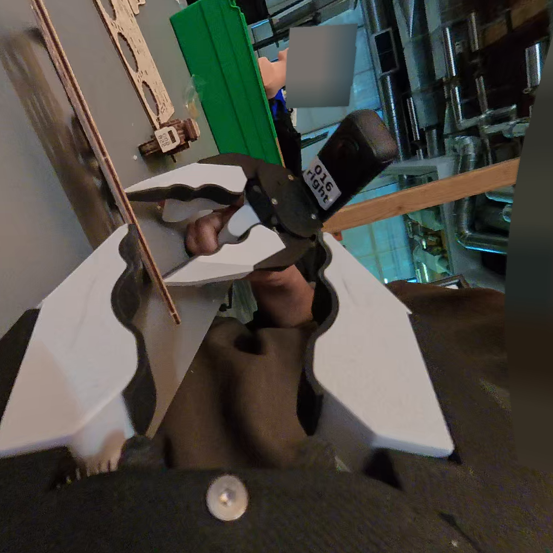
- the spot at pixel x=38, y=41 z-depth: 6.7 in
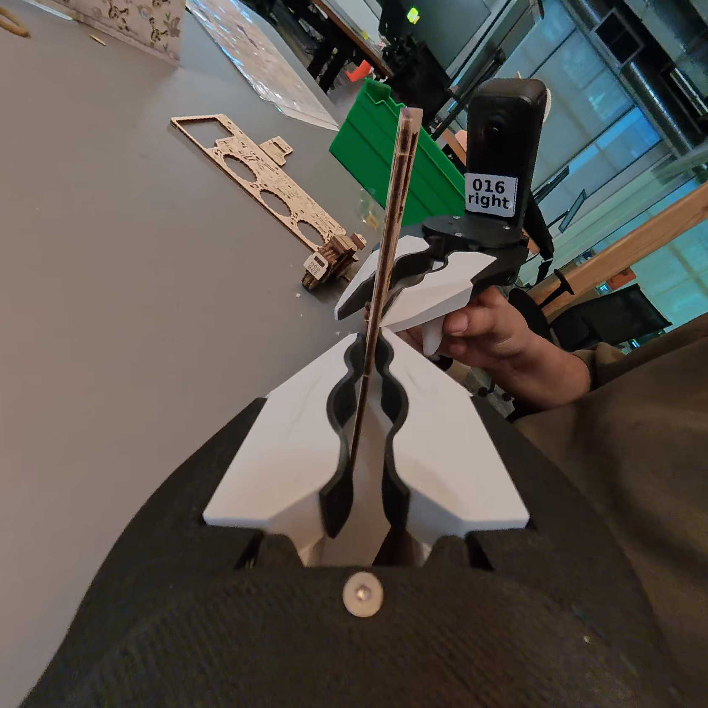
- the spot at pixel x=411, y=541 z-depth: 8.1 in
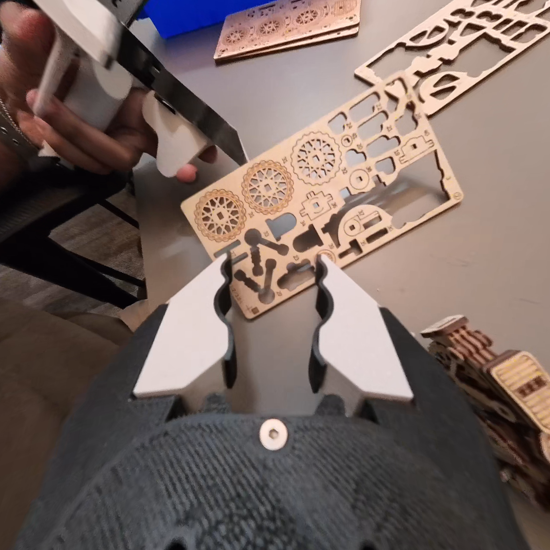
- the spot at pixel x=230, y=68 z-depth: 10.8 in
